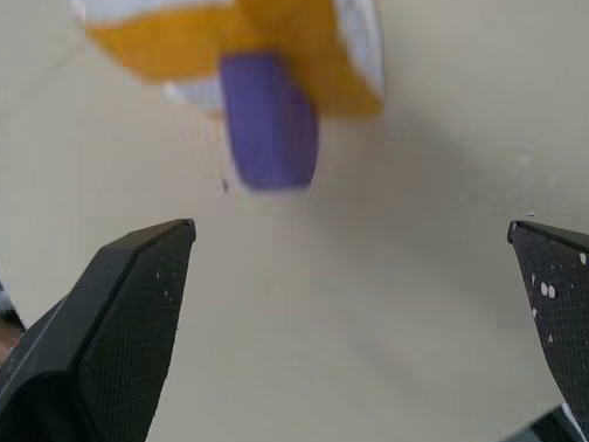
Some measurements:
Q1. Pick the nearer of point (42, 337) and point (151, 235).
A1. point (42, 337)

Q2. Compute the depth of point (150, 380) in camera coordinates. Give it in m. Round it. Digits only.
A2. 0.08

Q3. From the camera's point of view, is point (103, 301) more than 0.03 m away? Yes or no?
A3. yes

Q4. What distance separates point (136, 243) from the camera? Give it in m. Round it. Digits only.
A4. 0.08

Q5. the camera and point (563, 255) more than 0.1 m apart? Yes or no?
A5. no

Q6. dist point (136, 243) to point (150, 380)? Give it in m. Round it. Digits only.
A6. 0.02

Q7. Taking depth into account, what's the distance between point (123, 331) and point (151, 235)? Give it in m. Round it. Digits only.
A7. 0.02

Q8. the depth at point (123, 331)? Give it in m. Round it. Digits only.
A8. 0.07

